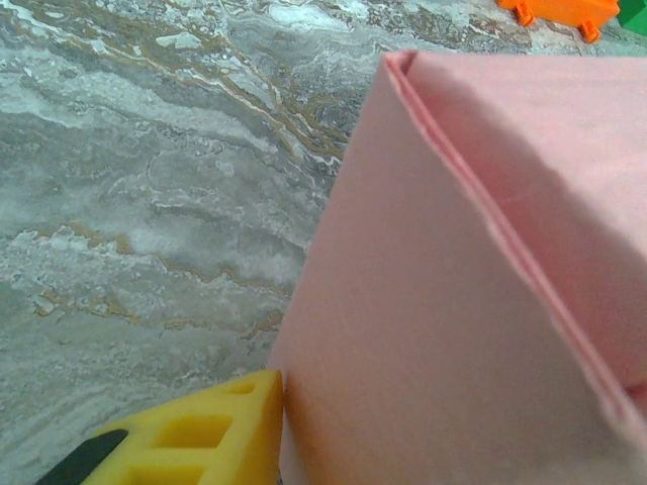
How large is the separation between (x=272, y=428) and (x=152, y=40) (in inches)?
5.74

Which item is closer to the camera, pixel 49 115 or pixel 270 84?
pixel 49 115

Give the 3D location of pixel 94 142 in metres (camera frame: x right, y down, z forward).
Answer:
(-0.075, -0.032, 0.127)

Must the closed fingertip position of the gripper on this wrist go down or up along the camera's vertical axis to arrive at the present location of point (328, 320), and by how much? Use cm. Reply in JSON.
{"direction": "up", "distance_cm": 2.0}

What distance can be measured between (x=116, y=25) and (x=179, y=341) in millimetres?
119

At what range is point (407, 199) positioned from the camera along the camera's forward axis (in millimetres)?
56

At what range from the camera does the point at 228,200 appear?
5.37 inches

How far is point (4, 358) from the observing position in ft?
0.323

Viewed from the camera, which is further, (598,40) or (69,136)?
(598,40)

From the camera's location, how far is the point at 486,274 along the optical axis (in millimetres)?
46

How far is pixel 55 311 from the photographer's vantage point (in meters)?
0.106

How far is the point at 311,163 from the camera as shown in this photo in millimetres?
155

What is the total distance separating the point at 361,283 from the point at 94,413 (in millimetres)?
83

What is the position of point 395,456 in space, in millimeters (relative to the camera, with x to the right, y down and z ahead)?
(11, 33, 62)

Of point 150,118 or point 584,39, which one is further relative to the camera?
point 584,39

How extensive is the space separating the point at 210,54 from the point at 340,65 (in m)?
0.058

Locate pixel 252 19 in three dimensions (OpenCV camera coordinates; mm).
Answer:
(-33, -98, 172)

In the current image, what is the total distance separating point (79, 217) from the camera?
11.7 cm

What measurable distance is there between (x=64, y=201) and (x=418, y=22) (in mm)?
194

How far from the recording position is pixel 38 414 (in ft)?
0.318

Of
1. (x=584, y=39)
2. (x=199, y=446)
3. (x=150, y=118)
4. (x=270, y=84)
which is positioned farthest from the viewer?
(x=584, y=39)

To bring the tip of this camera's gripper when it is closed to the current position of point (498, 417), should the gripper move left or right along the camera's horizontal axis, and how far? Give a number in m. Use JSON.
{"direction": "right", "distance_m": 0.018}

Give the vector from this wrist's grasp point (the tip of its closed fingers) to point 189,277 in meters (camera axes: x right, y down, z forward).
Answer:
(-0.044, -0.024, 0.029)

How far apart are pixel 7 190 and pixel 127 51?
6.6cm

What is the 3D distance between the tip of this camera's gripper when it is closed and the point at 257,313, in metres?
0.042

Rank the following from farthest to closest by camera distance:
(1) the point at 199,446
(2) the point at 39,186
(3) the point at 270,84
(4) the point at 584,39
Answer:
(4) the point at 584,39, (3) the point at 270,84, (2) the point at 39,186, (1) the point at 199,446

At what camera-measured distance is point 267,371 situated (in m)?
0.087
